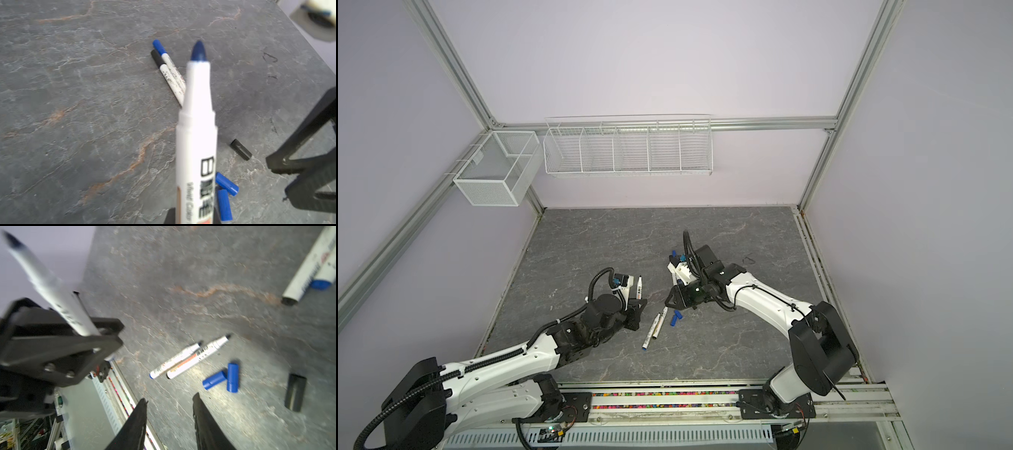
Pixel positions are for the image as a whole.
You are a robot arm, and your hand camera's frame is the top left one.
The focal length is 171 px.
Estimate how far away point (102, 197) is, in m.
0.189
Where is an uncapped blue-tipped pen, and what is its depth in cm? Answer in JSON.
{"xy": [196, 140], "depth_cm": 5.2}
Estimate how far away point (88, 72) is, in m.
0.255
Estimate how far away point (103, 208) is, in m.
0.185
